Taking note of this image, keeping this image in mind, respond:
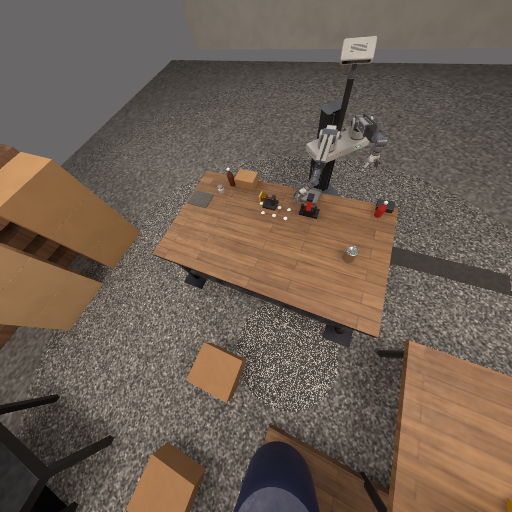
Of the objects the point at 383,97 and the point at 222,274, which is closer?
the point at 222,274

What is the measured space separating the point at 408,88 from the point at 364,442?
5838 mm

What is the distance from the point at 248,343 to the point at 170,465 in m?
1.16

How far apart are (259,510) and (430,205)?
3633 millimetres

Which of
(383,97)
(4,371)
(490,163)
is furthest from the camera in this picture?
(383,97)

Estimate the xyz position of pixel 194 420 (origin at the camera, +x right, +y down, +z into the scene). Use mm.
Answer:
(-640, 1712, 2036)

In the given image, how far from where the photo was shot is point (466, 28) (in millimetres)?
4005

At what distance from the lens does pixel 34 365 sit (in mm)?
2517

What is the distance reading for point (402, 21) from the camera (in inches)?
166.43

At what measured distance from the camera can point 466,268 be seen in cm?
230.5

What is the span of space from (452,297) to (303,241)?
1912 millimetres

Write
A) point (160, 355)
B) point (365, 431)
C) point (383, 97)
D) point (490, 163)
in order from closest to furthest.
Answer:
1. point (365, 431)
2. point (160, 355)
3. point (490, 163)
4. point (383, 97)

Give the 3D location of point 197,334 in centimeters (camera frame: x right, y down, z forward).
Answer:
(-71.9, 96.5, 240.6)

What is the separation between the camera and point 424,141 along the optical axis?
324.7cm

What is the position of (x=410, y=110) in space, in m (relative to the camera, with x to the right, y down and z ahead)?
(2.855, -2.689, 3.616)

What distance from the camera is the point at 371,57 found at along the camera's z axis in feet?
4.48

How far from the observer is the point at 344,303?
1.53 metres

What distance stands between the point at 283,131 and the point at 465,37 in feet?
14.45

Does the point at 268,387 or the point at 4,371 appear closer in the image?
the point at 268,387

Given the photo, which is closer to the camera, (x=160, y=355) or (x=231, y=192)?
(x=231, y=192)

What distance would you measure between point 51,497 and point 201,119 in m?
6.03

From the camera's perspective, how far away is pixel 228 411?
6.660 feet

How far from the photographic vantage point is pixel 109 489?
189.2cm
